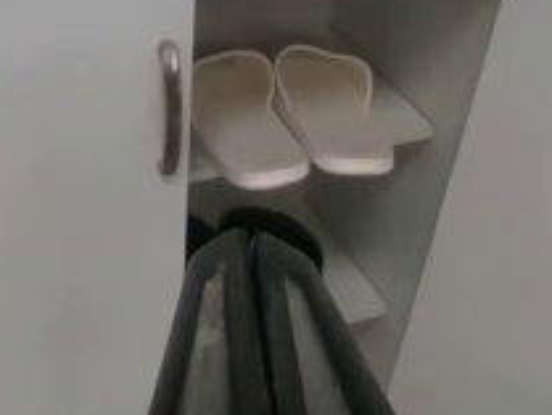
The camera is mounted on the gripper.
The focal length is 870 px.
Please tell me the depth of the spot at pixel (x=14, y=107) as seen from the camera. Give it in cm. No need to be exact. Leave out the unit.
51

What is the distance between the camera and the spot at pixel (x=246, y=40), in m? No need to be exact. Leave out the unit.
0.90

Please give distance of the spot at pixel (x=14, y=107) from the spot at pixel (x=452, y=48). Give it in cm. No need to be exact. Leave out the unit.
38

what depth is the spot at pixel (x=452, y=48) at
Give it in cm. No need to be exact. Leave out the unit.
74

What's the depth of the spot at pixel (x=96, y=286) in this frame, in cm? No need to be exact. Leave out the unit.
62

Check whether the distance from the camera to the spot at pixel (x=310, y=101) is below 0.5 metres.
No

